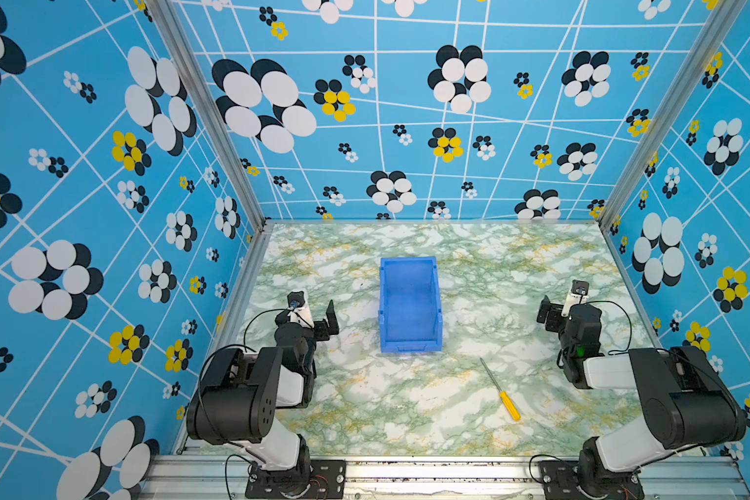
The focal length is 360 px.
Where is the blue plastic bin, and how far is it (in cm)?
(409, 301), 102.7 cm
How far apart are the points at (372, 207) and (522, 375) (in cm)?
69.4
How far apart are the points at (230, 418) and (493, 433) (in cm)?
57.8
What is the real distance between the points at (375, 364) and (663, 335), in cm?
78.2
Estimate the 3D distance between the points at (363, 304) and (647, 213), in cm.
85.9
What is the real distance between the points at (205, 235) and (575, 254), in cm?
108.1
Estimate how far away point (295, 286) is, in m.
1.069
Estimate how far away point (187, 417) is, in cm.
45.3
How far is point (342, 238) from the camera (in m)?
1.184
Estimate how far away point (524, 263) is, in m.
1.115
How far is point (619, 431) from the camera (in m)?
0.599
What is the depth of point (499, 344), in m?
0.951
